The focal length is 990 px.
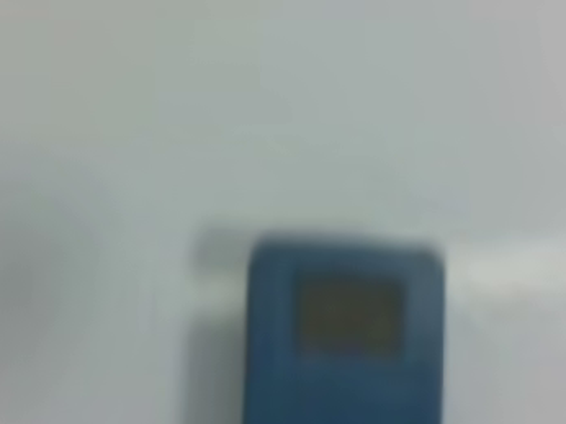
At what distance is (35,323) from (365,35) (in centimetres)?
15.0

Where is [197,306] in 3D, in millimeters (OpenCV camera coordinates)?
(-28, 31, 322)

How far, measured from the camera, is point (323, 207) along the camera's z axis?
334 mm

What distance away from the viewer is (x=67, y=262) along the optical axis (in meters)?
0.32

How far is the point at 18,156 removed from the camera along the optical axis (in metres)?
0.33

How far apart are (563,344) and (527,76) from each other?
0.310ft

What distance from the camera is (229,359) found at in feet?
1.05

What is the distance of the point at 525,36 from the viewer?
35.6 cm

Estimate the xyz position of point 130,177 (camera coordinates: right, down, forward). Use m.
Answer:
(-0.051, -0.012, 0.331)

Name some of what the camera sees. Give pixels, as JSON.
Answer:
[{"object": "eraser", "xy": [344, 414]}]

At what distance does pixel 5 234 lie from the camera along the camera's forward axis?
0.32 meters

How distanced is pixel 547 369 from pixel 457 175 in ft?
0.23

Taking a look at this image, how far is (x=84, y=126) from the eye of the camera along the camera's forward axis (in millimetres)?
334

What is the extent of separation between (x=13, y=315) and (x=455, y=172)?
15.4 centimetres

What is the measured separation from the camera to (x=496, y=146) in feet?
1.13
